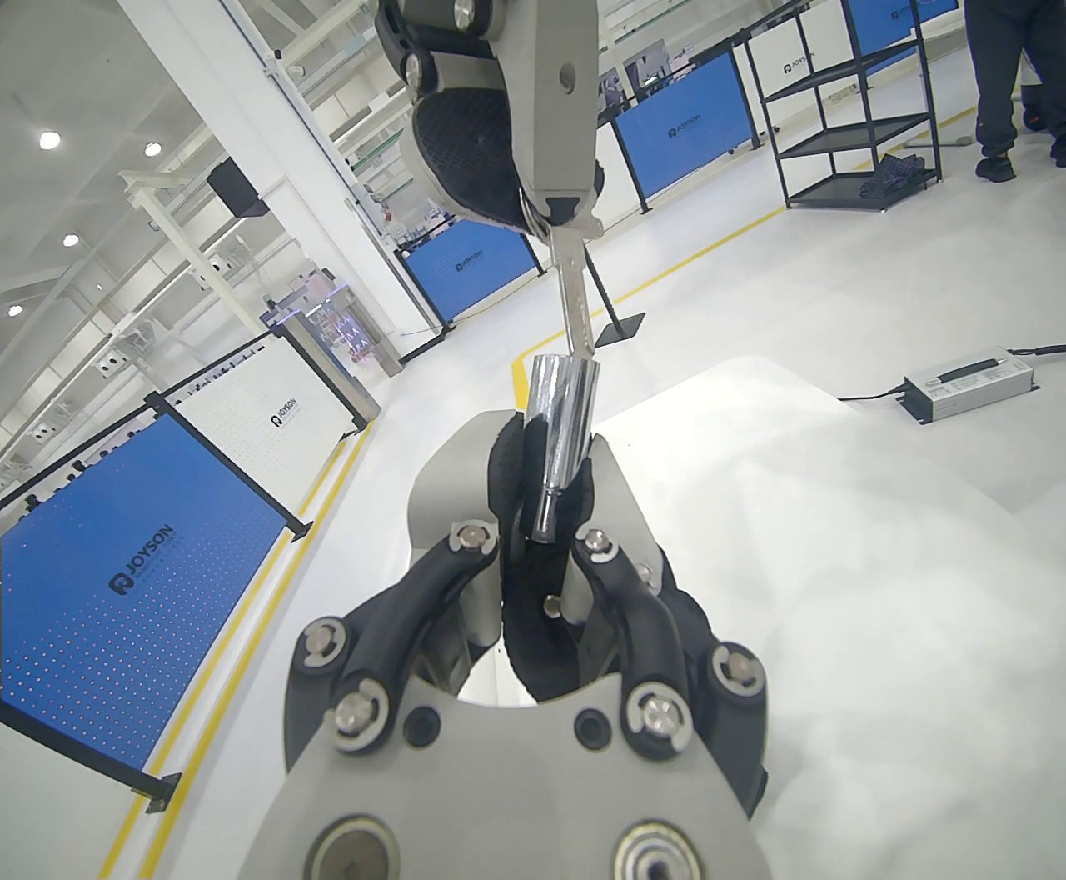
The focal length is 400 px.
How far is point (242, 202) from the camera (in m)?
4.16
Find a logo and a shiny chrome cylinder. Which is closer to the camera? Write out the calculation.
Logo: pixel (123, 582), depth ≈ 166.7 cm
Shiny chrome cylinder: pixel (556, 441), depth ≈ 10.9 cm
Compare the depths: 10.9 < 166.7
Answer: shiny chrome cylinder
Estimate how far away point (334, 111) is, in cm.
484.0
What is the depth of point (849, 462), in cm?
36.2
